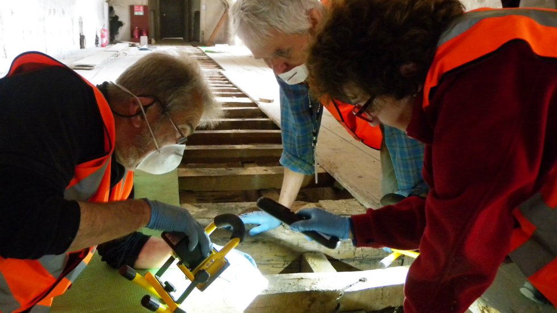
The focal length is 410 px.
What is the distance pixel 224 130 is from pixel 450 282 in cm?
316

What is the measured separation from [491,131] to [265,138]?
3231 mm

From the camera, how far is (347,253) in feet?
7.40

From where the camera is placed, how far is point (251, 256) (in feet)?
7.17

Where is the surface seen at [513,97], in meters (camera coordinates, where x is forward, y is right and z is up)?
(0.85, 0.49, 0.12)

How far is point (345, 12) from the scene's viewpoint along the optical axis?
39.6 inches

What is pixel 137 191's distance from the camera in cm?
285

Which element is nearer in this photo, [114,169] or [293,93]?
[114,169]

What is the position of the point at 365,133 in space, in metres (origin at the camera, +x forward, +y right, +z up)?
(2.33, 0.50, 0.13)

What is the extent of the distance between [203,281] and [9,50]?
4.58 meters

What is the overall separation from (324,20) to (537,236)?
796 mm

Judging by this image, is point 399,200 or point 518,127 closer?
point 518,127

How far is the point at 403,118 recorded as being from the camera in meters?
1.15

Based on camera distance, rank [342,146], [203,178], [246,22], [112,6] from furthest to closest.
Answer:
[112,6], [342,146], [203,178], [246,22]

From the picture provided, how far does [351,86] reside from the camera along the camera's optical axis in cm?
107

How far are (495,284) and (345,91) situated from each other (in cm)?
127

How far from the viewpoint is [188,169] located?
2996mm

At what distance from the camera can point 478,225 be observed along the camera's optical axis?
0.94 meters

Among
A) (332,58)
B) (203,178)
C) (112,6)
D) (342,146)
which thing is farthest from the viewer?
(112,6)

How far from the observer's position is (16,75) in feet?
3.81

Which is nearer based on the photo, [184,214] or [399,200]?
[184,214]

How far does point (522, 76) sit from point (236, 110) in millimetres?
4033

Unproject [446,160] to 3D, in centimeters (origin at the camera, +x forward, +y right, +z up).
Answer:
(93, 38, -1)
